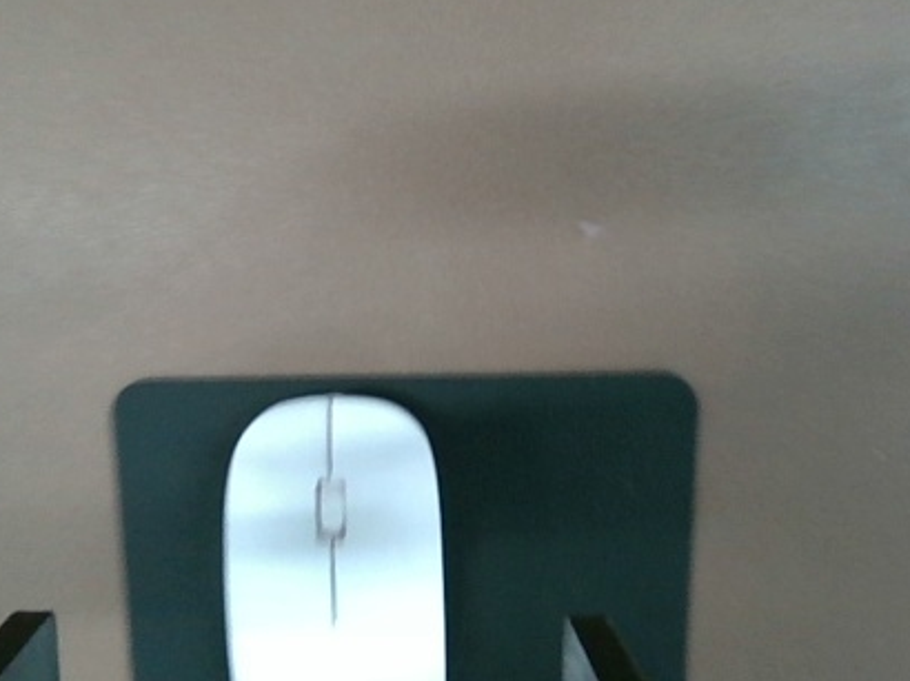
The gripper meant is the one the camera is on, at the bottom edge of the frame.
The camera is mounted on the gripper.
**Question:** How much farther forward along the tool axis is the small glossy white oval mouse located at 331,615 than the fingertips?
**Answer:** about 6.6 centimeters

